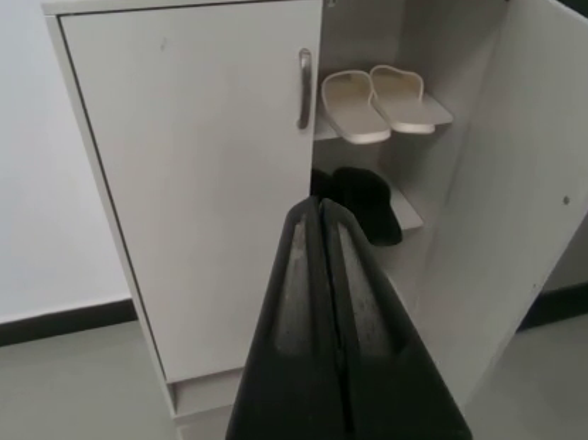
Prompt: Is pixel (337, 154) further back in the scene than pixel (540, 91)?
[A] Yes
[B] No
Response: [A] Yes

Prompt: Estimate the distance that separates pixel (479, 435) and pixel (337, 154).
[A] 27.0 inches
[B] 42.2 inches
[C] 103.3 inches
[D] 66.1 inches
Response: [A] 27.0 inches

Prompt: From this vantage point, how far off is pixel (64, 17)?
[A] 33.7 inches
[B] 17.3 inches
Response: [B] 17.3 inches

